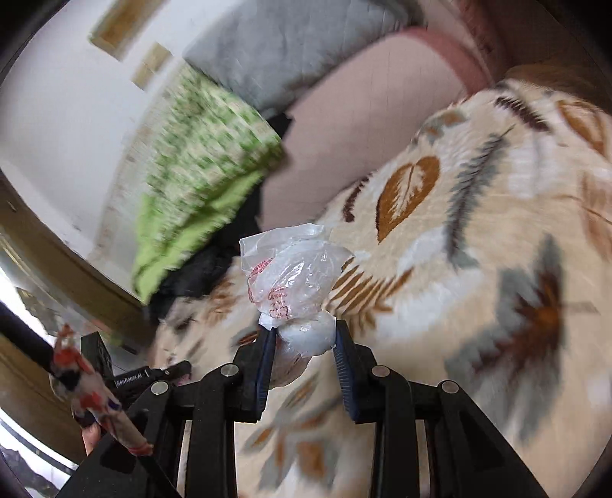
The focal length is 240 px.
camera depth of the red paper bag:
No red paper bag in this image.
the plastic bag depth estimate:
0.107 meters.
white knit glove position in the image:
No white knit glove in this image.
